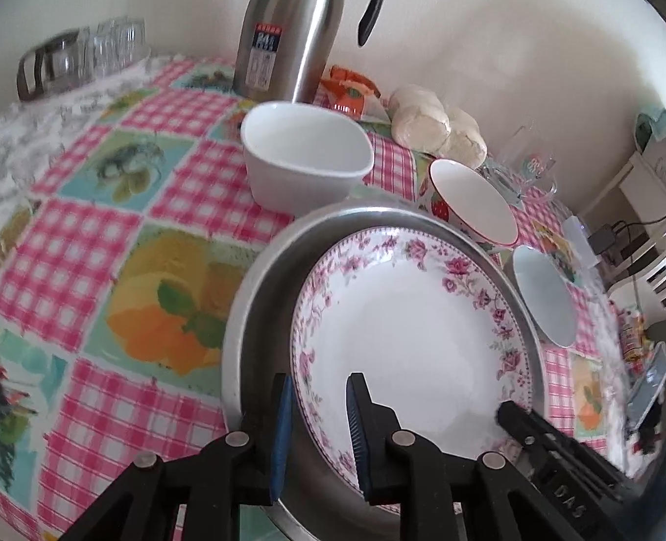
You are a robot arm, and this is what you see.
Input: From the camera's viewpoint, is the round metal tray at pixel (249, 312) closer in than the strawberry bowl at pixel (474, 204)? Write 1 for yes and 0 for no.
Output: 1
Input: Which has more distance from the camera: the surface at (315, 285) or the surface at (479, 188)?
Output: surface at (479, 188)
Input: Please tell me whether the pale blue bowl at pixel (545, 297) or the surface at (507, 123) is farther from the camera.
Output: surface at (507, 123)
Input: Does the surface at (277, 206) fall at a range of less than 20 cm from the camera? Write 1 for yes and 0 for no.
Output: 0
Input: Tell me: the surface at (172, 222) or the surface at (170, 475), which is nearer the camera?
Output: surface at (170, 475)
